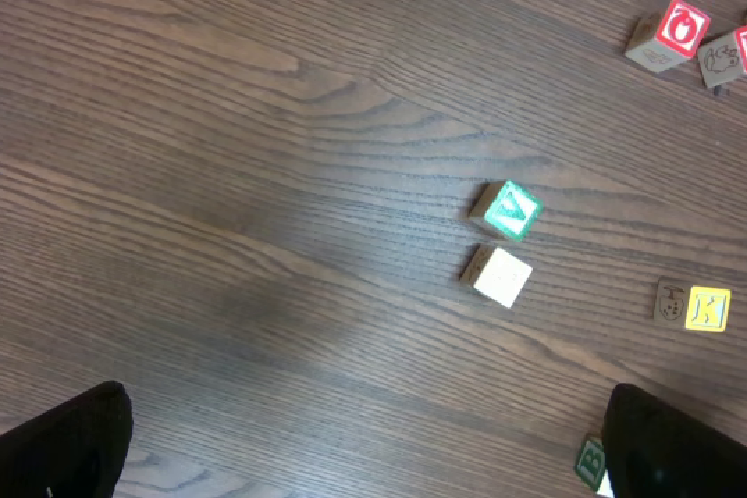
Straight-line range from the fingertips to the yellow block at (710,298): 31.6 cm.
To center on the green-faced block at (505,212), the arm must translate right.
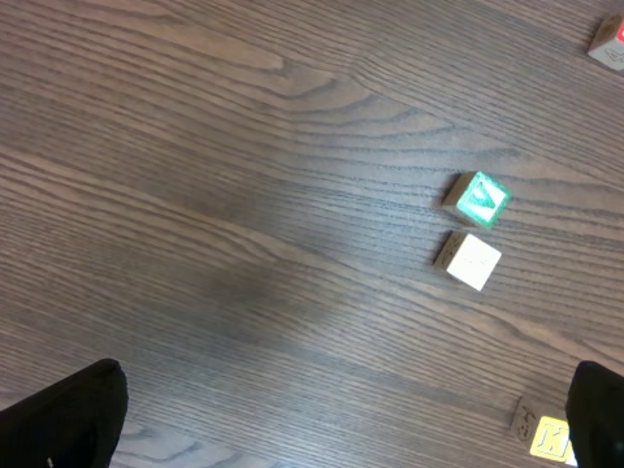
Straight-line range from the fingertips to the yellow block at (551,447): 28.6 cm.
